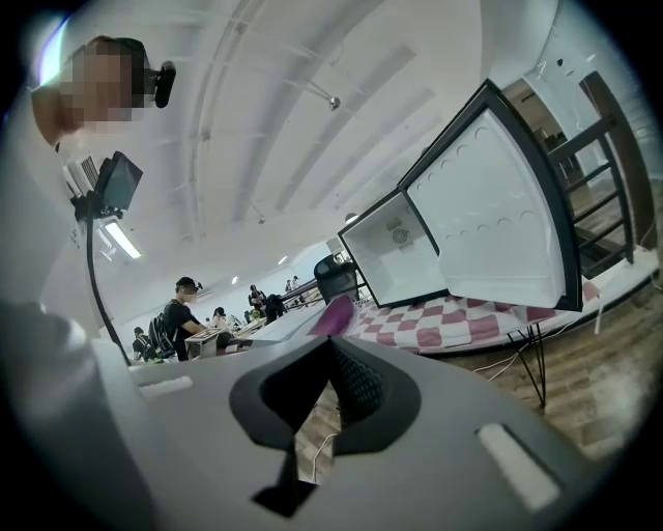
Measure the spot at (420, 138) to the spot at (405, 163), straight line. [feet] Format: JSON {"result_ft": 2.8}
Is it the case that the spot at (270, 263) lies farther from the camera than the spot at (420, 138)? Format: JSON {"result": true}
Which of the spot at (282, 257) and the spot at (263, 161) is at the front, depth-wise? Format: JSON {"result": "spot at (263, 161)"}
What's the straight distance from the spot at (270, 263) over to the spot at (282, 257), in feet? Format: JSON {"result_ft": 1.5}
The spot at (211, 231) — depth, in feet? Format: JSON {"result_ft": 12.8}
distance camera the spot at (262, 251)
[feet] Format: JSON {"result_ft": 16.4}
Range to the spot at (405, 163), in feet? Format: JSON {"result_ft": 13.0}
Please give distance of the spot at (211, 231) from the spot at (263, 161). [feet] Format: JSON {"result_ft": 8.7}
